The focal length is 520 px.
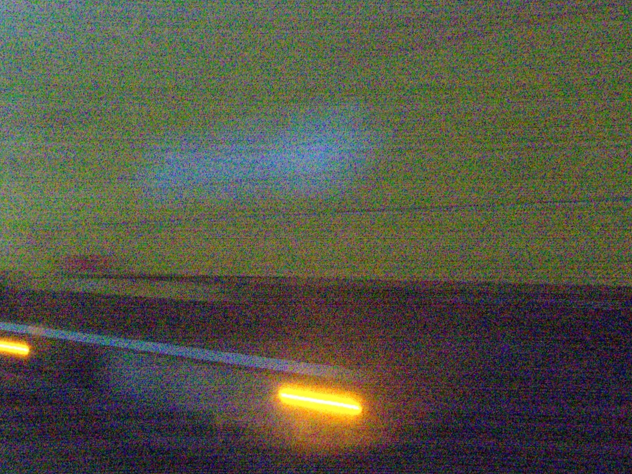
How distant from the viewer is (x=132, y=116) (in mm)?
2966

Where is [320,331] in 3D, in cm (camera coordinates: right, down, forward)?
(3, 58, 328)

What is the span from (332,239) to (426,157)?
52 cm

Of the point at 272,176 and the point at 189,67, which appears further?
the point at 189,67

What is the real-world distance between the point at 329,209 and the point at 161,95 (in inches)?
49.1

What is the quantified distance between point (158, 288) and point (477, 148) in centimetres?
187

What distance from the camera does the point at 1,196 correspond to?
367 centimetres

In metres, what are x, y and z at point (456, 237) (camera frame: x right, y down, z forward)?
(0.55, 0.00, 2.05)

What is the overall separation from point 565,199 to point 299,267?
1.12 m

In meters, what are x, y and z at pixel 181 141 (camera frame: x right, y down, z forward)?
(-0.73, -0.49, 2.78)

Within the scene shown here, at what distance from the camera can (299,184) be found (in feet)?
7.85

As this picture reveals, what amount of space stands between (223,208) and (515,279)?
55.8 inches

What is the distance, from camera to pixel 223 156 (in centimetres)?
263

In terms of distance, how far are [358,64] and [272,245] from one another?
34.5 inches

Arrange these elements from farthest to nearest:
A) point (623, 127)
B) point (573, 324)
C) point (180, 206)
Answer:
point (573, 324) → point (180, 206) → point (623, 127)

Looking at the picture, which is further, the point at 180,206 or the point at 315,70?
the point at 180,206

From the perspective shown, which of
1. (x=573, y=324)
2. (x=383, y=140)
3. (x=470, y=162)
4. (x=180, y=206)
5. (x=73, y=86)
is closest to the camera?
(x=470, y=162)

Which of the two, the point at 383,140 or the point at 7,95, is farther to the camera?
the point at 7,95

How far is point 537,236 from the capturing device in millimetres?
1920

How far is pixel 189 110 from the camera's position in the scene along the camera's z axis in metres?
2.75

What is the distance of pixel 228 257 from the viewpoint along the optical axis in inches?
102

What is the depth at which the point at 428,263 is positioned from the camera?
2.10 metres

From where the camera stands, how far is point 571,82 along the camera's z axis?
187 centimetres
